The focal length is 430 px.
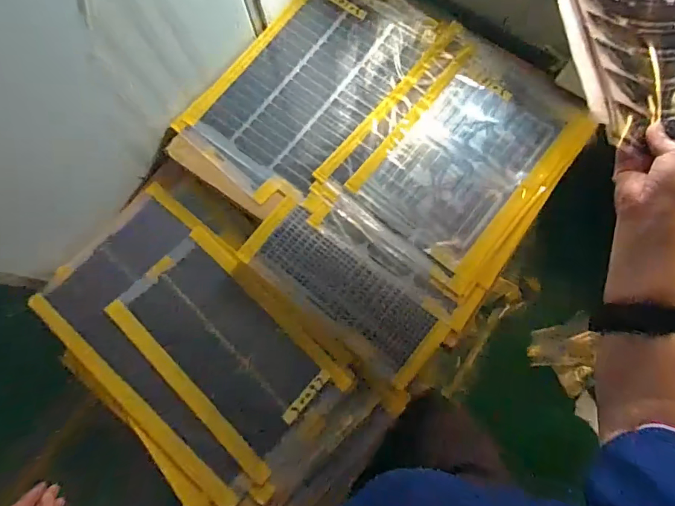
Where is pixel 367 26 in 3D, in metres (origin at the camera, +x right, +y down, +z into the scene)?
(0.068, -0.500, 0.917)

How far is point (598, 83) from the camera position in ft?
1.28

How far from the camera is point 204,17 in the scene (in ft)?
2.61

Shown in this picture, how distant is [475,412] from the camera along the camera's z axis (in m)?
1.24

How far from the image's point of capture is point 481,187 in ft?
2.70

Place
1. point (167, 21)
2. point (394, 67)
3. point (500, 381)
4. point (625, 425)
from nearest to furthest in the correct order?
1. point (625, 425)
2. point (167, 21)
3. point (394, 67)
4. point (500, 381)

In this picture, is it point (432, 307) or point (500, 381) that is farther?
point (500, 381)

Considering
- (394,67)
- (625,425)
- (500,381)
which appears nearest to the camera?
(625,425)

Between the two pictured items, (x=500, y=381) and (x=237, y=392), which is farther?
(x=500, y=381)

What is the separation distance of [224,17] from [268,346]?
25.24 inches

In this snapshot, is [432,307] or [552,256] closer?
[432,307]

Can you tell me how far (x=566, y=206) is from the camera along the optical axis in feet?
4.15

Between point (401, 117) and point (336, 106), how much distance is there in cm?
13.9

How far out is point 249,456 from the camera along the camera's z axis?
2.586ft

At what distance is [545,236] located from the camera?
4.306 feet

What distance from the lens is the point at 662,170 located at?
372 millimetres

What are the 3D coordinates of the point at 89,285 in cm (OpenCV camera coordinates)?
(-48.6, 6.3, 87.6)

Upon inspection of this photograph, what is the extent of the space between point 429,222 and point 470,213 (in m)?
0.08

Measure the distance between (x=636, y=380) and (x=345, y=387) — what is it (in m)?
0.52

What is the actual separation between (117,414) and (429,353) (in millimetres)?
546

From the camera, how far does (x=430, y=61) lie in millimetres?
881

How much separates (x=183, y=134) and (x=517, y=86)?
2.297 feet

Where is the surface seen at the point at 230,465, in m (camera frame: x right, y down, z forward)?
(-0.187, 0.377, 0.788)
